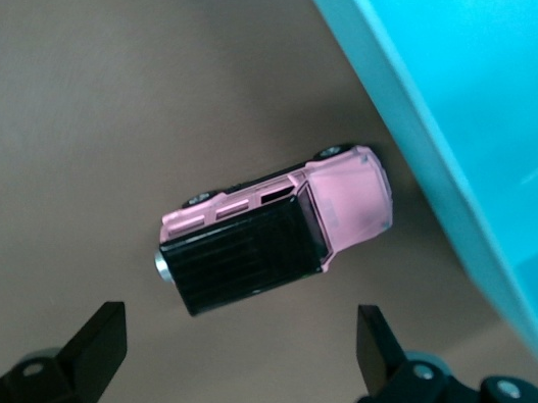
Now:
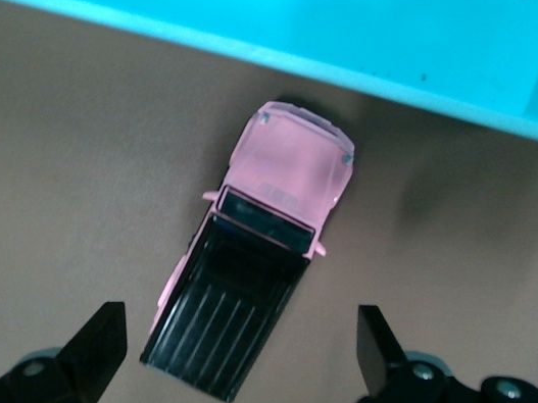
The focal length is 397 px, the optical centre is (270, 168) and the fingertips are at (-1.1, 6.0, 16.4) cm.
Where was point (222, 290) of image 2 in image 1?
[255, 246]
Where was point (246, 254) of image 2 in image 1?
[289, 236]
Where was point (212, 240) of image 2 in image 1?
[279, 212]
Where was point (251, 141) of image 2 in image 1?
[343, 167]
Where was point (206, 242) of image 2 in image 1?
[273, 209]
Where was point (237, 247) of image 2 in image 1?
[291, 228]
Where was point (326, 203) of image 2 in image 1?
[351, 241]
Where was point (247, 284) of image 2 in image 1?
[275, 255]
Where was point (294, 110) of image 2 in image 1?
[380, 169]
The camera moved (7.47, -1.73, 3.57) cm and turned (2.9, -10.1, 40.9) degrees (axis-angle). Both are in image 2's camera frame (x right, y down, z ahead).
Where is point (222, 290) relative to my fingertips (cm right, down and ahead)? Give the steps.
Match in image 1: (255, 246)
Lens distortion: small
Without the rotation = (255, 246) rotated by (-2.9, 10.1, -40.9) degrees = (384, 233)
Parallax in x = 384 - 222 = 162 px
Pixels from centre = 384 - 270 = 114 px
Depth = (focal length · move right - pixels from centre · move ahead) / parallax = (397 · 7.47 - 114 · 3.57) / 162 = (2965.59 - 406.98) / 162 = 2558.61 / 162 = 15.8 cm
Right of the camera = (x - centre x) · depth / focal length = (222 - 270) · 15.8 / 397 = -1.9 cm
Down from the camera = (y - centre y) · depth / focal length = (290 - 168) · 15.8 / 397 = 4.9 cm
Offset = (right, down, depth) - fingertips = (-1.9, 4.9, 15.8) - (-1.1, 6.0, 16.4) = (-0.8, -1.1, -0.6) cm
Would the fingertips close on that exact spot? maybe
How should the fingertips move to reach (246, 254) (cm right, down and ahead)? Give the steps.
Match in image 1: (289, 236)
Lens distortion: small
Without the rotation = (289, 236) rotated by (-2.9, 10.1, -40.9) degrees = (404, 203)
Parallax in x = 404 - 246 = 158 px
Pixels from centre = 404 - 270 = 134 px
Depth = (focal length · move right - pixels from centre · move ahead) / parallax = (397 · 7.47 - 134 · 3.57) / 158 = (2965.59 - 478.38) / 158 = 2487.21 / 158 = 15.7 cm
Right of the camera = (x - centre x) · depth / focal length = (246 - 270) · 15.7 / 397 = -0.9 cm
Down from the camera = (y - centre y) · depth / focal length = (254 - 168) · 15.7 / 397 = 3.4 cm
Offset = (right, down, depth) - fingertips = (-0.9, 3.4, 15.7) - (-1.1, 6.0, 16.4) = (0.2, -2.6, -0.7) cm
Would the fingertips close on that exact spot? no
